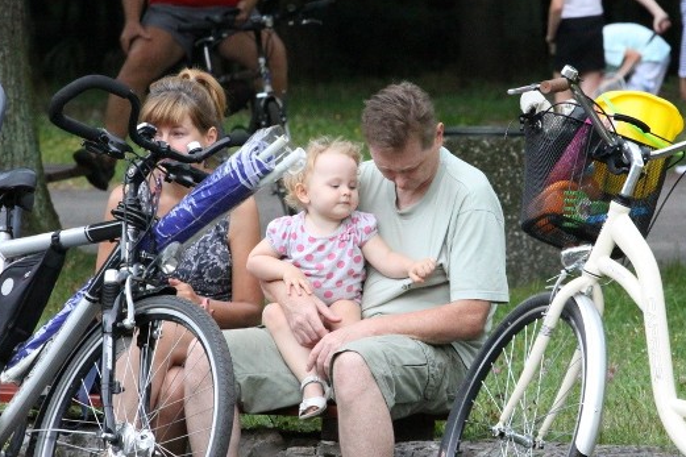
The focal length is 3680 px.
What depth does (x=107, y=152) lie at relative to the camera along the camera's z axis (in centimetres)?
898

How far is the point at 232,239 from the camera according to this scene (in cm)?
1063

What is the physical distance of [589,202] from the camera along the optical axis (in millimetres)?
9178

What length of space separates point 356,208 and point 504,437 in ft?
3.33

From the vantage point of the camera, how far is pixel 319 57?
48.8 m

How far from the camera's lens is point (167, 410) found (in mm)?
9349

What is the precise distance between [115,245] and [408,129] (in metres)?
0.83

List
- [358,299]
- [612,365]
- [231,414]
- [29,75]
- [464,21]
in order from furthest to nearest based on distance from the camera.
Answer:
[464,21], [29,75], [612,365], [358,299], [231,414]

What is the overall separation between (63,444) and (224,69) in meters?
13.2

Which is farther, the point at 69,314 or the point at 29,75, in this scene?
the point at 29,75

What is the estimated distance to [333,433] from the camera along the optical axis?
33.4 feet

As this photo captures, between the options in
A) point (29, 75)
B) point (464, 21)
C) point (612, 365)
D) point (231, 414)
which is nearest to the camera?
point (231, 414)

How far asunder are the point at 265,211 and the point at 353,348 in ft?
31.2

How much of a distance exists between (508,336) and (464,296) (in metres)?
0.33

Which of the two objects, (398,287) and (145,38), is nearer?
(398,287)

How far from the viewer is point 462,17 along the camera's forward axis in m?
49.0

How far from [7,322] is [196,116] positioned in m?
1.11

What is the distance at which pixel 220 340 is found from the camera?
342 inches

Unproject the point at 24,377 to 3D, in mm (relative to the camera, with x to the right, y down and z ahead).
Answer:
(-845, 395, 9779)

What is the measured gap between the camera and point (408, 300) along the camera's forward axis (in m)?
10.1

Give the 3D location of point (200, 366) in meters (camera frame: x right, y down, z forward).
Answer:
(-0.35, 0.34, 9.04)

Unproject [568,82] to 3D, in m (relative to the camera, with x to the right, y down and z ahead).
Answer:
(0.55, -0.35, 8.92)

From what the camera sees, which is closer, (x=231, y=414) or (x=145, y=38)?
(x=231, y=414)
